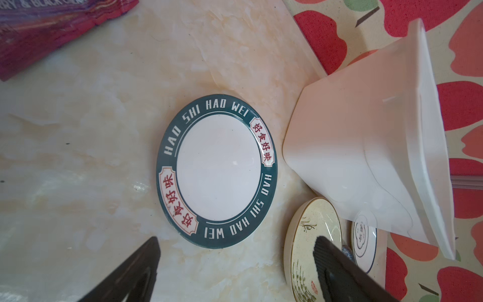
Ignoring sideways offset, the cream plate seen at (x=314, y=221) is ahead of the fingertips along the tool axis by 18.1 centimeters.
Ignoring sideways offset, the lettered plate seen at (x=217, y=162) is ahead of the fingertips along the tool axis by 12.8 centimeters.
The horizontal offset in the image from the tool tip to the lettered plate seen at (x=217, y=162) is 2.8 centimeters to the left.
The lateral offset of the cream plate seen at (x=314, y=221) from the gripper fingertips is 15.5 centimeters to the right.
